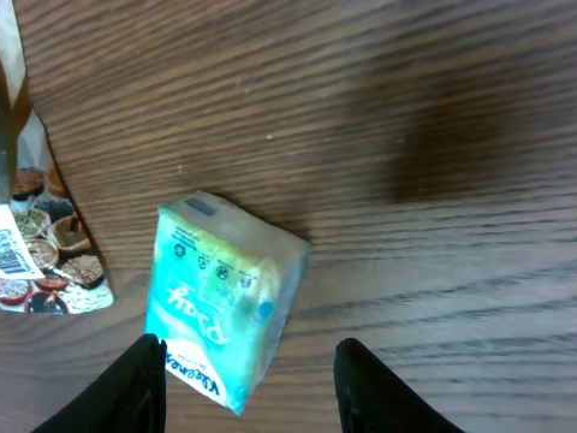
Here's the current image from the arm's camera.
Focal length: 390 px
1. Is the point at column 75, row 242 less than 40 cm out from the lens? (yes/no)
Yes.
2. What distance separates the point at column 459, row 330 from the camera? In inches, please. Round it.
5 in.
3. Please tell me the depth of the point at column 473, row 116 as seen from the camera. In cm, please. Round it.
11 cm.
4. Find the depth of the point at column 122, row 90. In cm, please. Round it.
15 cm.
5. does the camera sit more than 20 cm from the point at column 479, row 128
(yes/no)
No.
